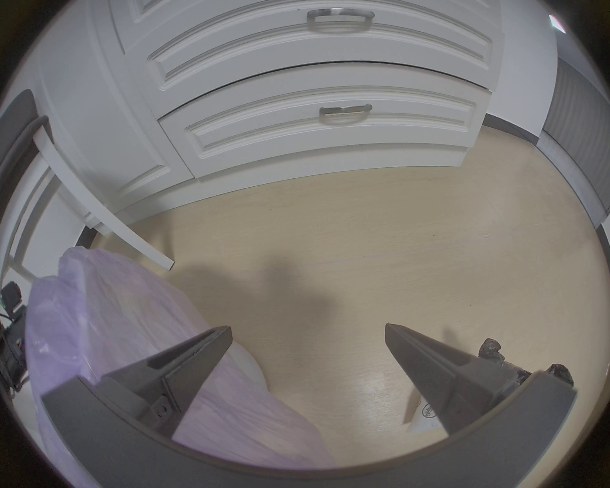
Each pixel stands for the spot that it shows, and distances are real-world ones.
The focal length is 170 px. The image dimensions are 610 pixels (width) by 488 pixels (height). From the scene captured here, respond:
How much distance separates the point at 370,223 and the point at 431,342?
0.953ft

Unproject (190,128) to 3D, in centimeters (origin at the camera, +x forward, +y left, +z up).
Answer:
(27.6, 25.3, 25.4)

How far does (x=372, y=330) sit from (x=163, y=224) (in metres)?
0.647

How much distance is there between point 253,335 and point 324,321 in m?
0.120

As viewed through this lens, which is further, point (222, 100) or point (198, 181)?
point (198, 181)

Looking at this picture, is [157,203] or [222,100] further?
[157,203]

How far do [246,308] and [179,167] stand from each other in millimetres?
397

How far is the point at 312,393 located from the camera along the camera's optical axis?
189mm

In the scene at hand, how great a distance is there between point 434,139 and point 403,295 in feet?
1.301

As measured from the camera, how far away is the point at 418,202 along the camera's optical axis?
33.4 centimetres

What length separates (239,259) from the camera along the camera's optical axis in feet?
1.087

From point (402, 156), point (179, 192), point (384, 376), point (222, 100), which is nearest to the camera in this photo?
point (384, 376)

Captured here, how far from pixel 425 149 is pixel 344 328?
474 mm

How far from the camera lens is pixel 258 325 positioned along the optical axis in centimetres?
25.7

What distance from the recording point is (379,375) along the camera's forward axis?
188mm

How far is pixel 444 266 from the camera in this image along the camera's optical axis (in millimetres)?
251

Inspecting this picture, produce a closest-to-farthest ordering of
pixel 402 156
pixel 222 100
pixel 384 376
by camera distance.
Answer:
pixel 384 376, pixel 222 100, pixel 402 156

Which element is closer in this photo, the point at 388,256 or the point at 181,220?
the point at 388,256

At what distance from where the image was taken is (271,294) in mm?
283

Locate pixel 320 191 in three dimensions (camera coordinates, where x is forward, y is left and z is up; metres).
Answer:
(0.397, -0.038, 0.129)

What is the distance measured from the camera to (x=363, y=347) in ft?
0.703

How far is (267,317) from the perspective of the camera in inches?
10.32

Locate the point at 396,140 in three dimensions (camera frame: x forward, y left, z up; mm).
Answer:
(331, -221, 250)
